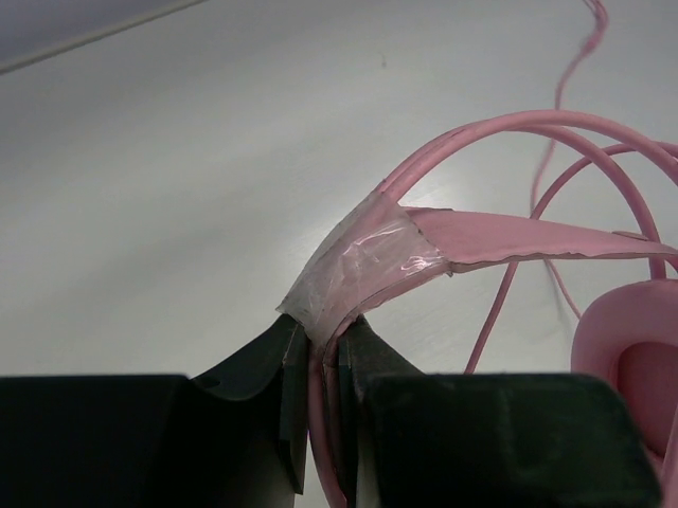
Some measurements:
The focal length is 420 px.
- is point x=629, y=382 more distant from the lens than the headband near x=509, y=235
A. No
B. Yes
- B. Yes
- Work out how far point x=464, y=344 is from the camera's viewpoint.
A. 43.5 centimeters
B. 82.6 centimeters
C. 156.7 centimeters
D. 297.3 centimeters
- A. 43.5 centimeters
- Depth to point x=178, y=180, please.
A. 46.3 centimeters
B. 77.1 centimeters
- A. 46.3 centimeters
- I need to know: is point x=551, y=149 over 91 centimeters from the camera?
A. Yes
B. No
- B. No
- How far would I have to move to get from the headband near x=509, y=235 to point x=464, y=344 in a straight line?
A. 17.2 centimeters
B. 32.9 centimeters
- B. 32.9 centimeters
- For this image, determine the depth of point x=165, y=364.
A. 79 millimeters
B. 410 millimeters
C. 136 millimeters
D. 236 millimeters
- B. 410 millimeters
